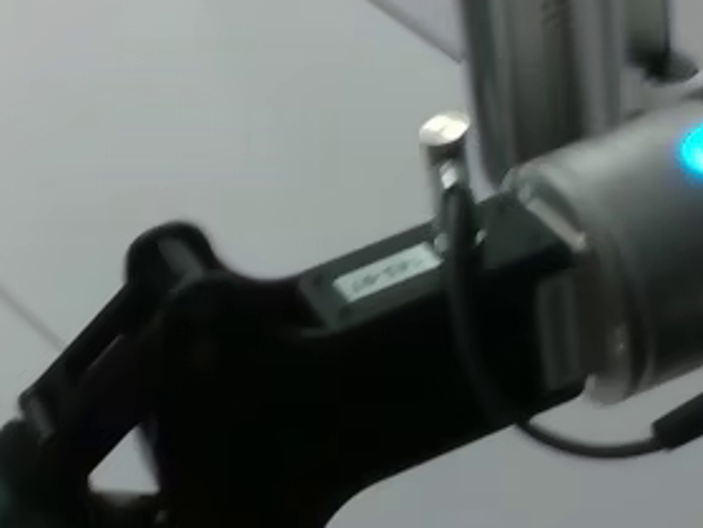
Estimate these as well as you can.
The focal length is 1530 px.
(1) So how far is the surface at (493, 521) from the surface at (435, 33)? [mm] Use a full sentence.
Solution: The real-world distance between the surface at (493, 521) and the surface at (435, 33) is approximately 392 millimeters.
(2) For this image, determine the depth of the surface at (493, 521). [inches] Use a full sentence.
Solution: The range from the camera to the surface at (493, 521) is 27.3 inches.
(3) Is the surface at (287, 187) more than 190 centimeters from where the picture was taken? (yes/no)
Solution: no
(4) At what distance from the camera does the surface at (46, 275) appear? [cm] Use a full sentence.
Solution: Looking through the camera, the surface at (46, 275) is about 73.0 centimeters away.
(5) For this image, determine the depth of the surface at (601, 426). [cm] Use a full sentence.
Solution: The distance between the lens and the surface at (601, 426) is 75.7 centimeters.
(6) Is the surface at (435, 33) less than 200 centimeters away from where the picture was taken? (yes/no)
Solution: yes
